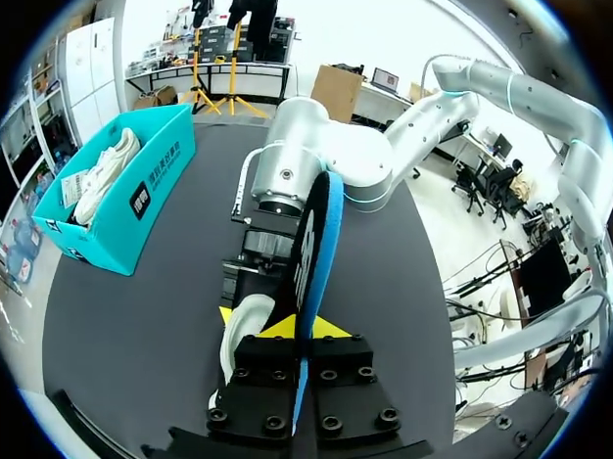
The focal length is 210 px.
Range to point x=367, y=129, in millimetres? 274 millimetres
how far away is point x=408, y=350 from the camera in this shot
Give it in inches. 12.5 inches
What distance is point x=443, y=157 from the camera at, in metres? 3.149 metres
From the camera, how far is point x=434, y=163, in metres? 2.799 metres
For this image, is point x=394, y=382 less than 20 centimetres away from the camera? no
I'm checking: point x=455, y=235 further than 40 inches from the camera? yes
